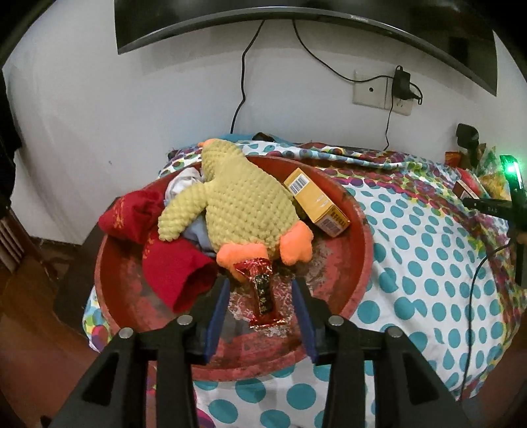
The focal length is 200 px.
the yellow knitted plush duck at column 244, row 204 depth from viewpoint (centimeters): 18.5
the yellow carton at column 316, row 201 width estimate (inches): 1.2
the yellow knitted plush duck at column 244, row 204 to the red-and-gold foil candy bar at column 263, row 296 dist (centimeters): 8.4
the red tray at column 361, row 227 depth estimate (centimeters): 20.3
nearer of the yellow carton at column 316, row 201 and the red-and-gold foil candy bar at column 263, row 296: red-and-gold foil candy bar
